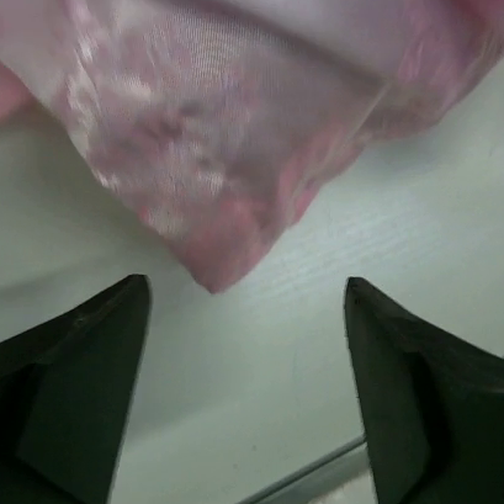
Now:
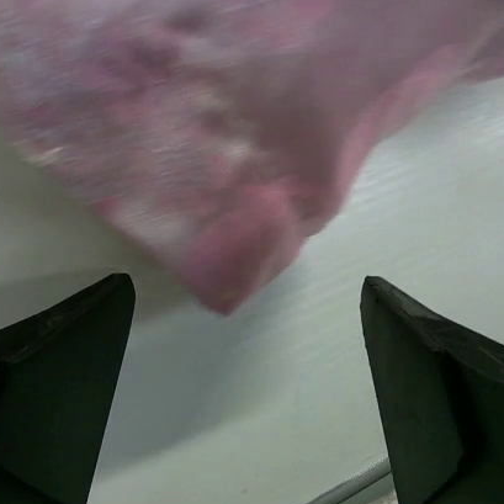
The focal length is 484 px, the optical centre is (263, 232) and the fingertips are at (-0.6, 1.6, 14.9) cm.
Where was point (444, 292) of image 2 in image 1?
[431, 284]
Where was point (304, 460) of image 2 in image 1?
[305, 422]
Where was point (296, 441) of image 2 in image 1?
[296, 405]
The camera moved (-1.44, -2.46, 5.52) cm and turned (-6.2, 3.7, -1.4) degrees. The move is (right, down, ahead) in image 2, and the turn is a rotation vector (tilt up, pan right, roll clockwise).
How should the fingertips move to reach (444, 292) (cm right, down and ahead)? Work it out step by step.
In image 1: (431, 284)
Lens distortion: small
Corrected for the turn = (431, 284) rotated by (6.2, -3.7, 1.4) degrees = (395, 235)
Disparity in y = 235 − 292 = -57 px
Pixels from centre = 235 − 232 = 3 px
Depth = (focal length × move down − pixels from centre × move ahead) / disparity = (484 × (-2.46) − 3 × 5.52) / (-57) = (-1190.64 − 16.56) / (-57) = -1207.2 / (-57) = 21.2 cm
Right of the camera = (x − centre x) × depth / focal length = (444 − 263) × 21.2 / 484 = 7.9 cm
Down from the camera = (y − centre y) × depth / focal length = (292 − 232) × 21.2 / 484 = 2.6 cm
From the fingertips = (right, down, depth) − fingertips = (7.9, 2.6, 21.2) − (-0.6, 1.6, 14.9) = (8.5, 1.0, 6.3) cm
Between the fingers? no
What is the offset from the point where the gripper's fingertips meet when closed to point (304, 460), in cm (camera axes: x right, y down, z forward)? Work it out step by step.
In image 1: (305, 422)
Lens distortion: small
Corrected for the turn = (305, 422) rotated by (6.2, -3.7, 1.4) degrees = (269, 364)
Disparity in y = 364 − 460 = -96 px
Pixels from centre = 364 − 232 = 132 px
Depth = (focal length × move down − pixels from centre × move ahead) / disparity = (484 × (-2.46) − 132 × 5.52) / (-96) = (-1190.64 − 728.64) / (-96) = -1919.28 / (-96) = 20.0 cm
Right of the camera = (x − centre x) × depth / focal length = (304 − 263) × 20.0 / 484 = 1.7 cm
Down from the camera = (y − centre y) × depth / focal length = (460 − 232) × 20.0 / 484 = 9.4 cm
From the fingertips = (right, down, depth) − fingertips = (1.7, 9.4, 20.0) − (-0.6, 1.6, 14.9) = (2.3, 7.8, 5.1) cm
Between the fingers? no
